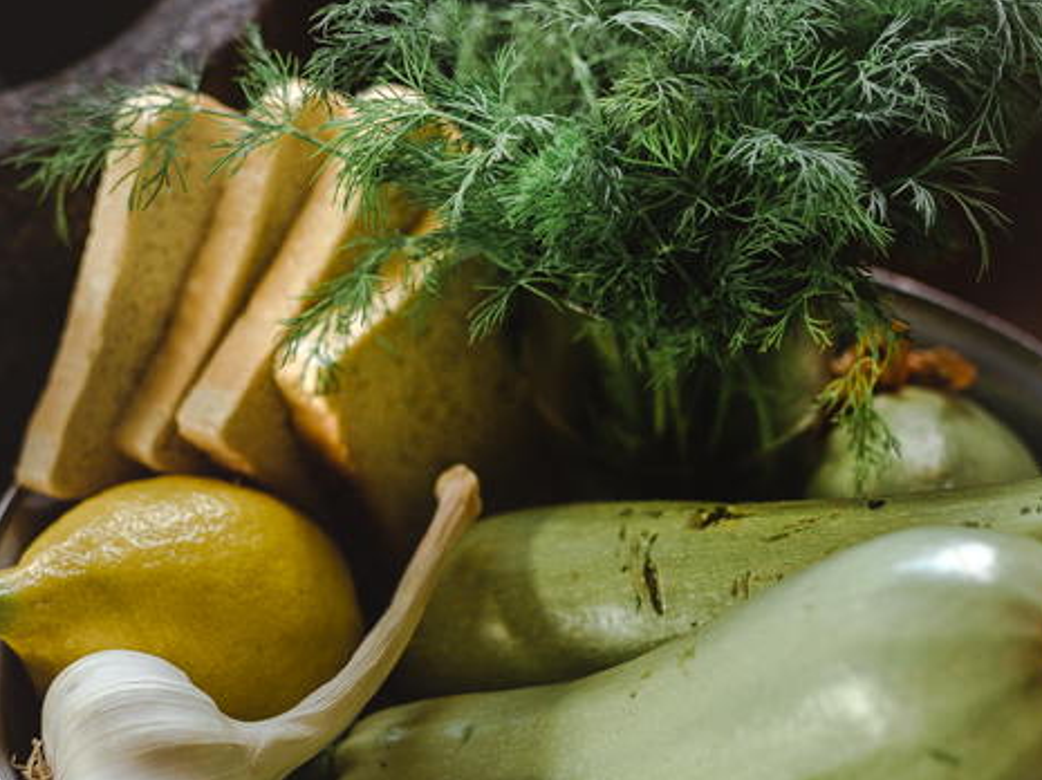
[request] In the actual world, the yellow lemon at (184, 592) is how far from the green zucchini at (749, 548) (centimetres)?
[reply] 11.4 centimetres
